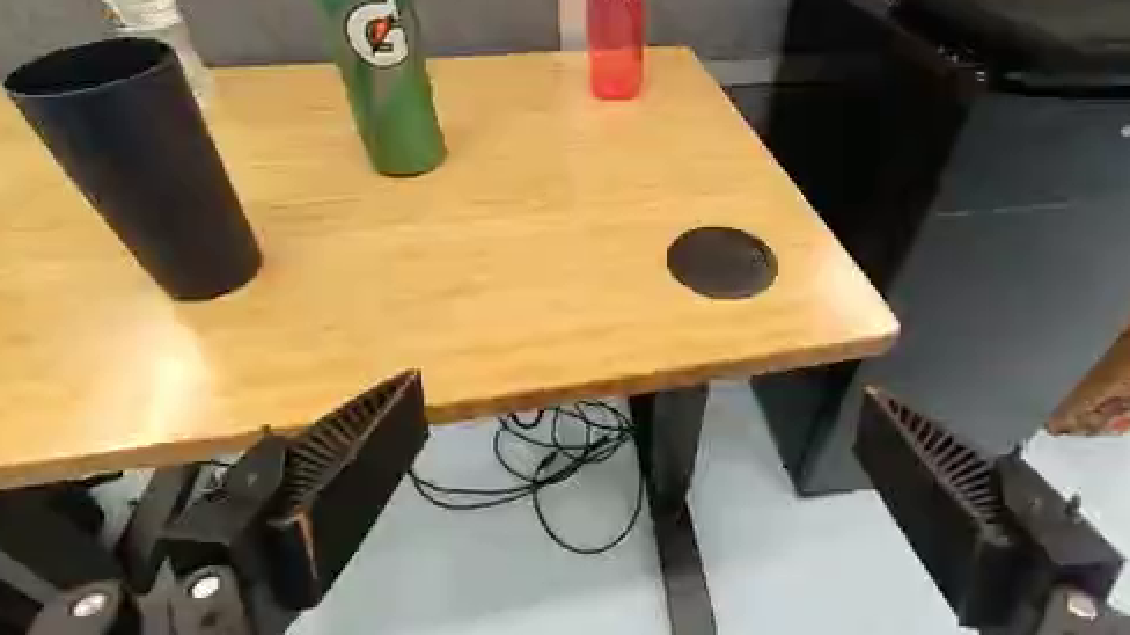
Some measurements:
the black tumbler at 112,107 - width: 8.6 centimeters.
